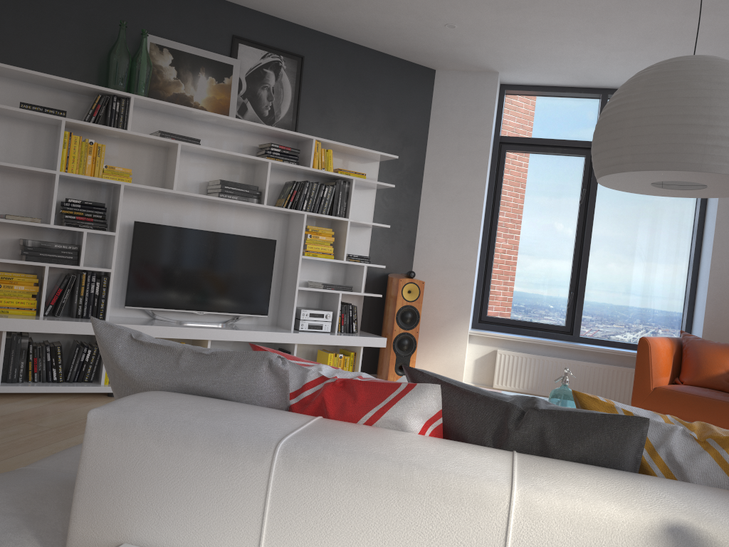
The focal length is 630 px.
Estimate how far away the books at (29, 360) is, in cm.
412.7
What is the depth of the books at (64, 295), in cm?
428.7
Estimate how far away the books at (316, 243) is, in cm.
524.6
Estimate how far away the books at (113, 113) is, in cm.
436.4
